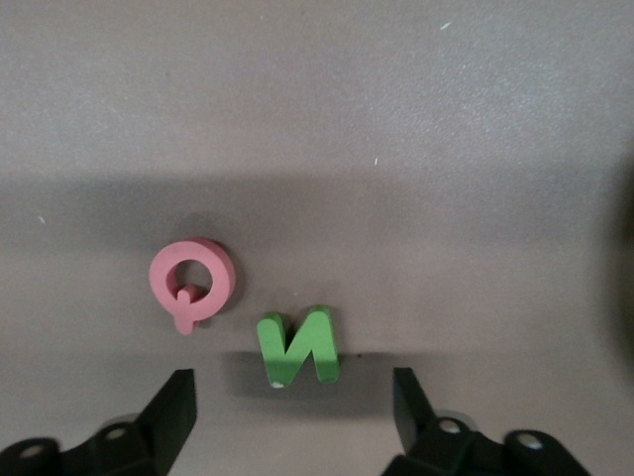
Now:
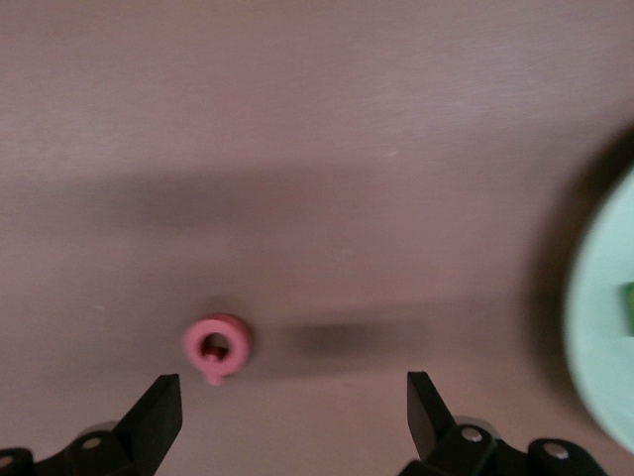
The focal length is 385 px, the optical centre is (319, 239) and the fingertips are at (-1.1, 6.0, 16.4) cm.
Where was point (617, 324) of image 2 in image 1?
out of view
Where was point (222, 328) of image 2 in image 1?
[201, 256]
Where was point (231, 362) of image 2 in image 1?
[208, 304]
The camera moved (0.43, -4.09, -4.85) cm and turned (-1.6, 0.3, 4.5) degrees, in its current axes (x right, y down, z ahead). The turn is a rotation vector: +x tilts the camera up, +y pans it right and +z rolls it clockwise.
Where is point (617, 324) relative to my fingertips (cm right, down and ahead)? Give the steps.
Same point in image 1: out of view, so can't triangulate
Depth ≈ 19.3 cm
Right of the camera ≈ 15.2 cm
Down from the camera ≈ 4.3 cm
Offset = (right, down, depth) − fingertips = (15.2, 4.3, 19.3) − (-1.1, 6.0, 16.4) = (16.3, -1.7, 2.9) cm
If I closed now, would that point be between the fingertips? no
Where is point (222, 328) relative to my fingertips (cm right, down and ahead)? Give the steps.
Same point in image 1: (201, 256)
Lens distortion: small
Corrected for the turn = (201, 256) rotated by (1.6, -0.3, -4.5) degrees = (200, 255)
Parallax in y = 255 − 328 = -73 px
Pixels from centre = 255 − 239 = 16 px
Depth = (focal length × move down − pixels from centre × move ahead) / parallax = (385 × (-4.09) − 16 × (-4.85)) / (-73) = (-1574.65 − (-77.6)) / (-73) = -1497.05 / (-73) = 20.5 cm
Right of the camera = (x − centre x) × depth / focal length = (222 − 319) × 20.5 / 385 = -5.2 cm
Down from the camera = (y − centre y) × depth / focal length = (328 − 239) × 20.5 / 385 = 4.7 cm
Offset = (right, down, depth) − fingertips = (-5.2, 4.7, 20.5) − (-1.1, 6.0, 16.4) = (-4.1, -1.3, 4.1) cm
If I closed now, would that point be between the fingertips? no
